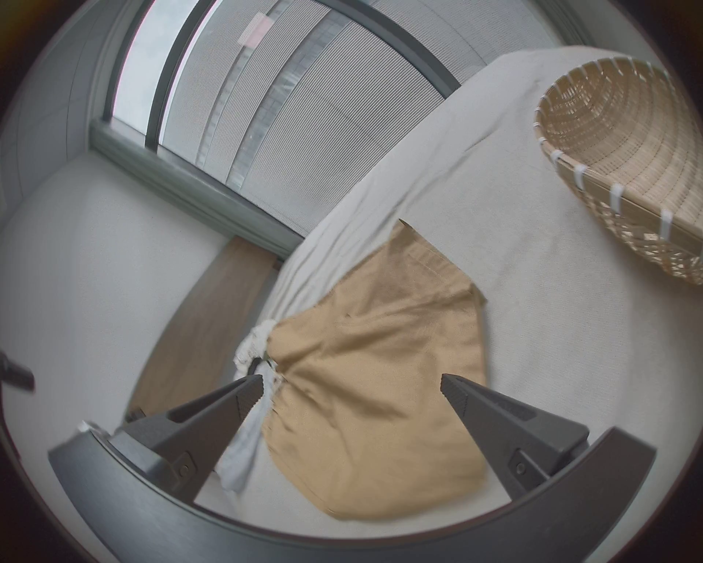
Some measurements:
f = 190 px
<question>Find out if the spot at pixel (282, 250) is farther than 830 mm from the camera
Return a boolean.</question>
<answer>True</answer>
<question>Give the 3D distance separating the spot at pixel (253, 275) and the spot at pixel (509, 253).</question>
<answer>1396 mm.</answer>
<question>Looking at this photo, what's the depth of the spot at pixel (253, 275)?</question>
<answer>1257 mm.</answer>
<question>the depth at the spot at pixel (246, 364)?</question>
<answer>641 mm.</answer>
<question>how about the spot at pixel (322, 310), is it farther than 180 mm from the camera
Return a boolean.</question>
<answer>True</answer>
<question>What's the distance to the spot at pixel (232, 314) from the camera position?</question>
<answer>1039 mm.</answer>
